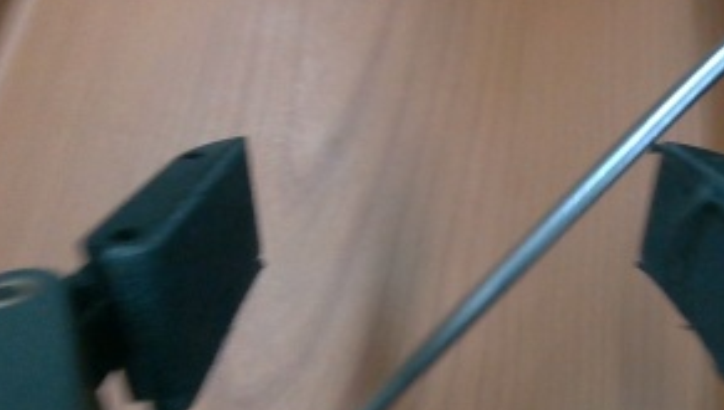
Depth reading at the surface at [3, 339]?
About 0.068 metres.

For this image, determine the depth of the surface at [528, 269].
About 0.168 metres.

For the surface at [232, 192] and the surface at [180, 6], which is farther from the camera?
The surface at [180, 6].

